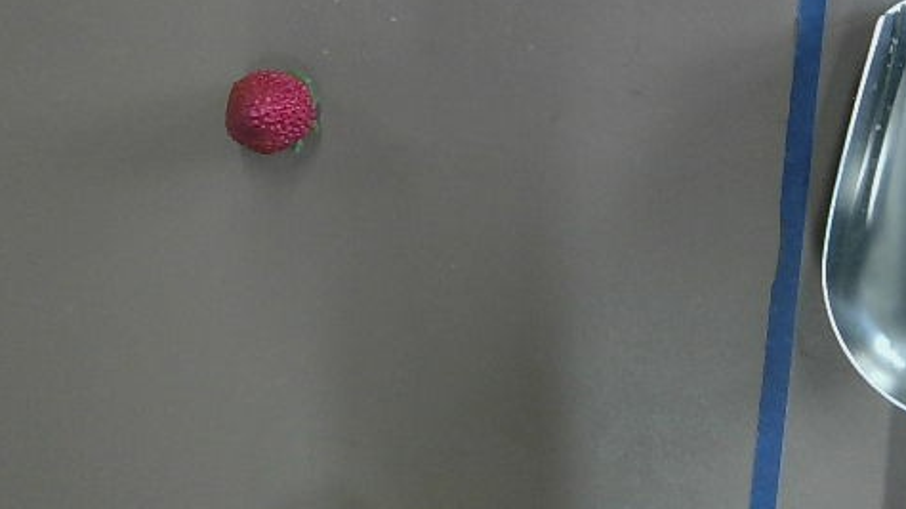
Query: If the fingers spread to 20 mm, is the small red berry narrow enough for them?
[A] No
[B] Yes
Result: A
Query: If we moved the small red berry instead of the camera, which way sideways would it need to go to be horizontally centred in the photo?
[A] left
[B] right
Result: B
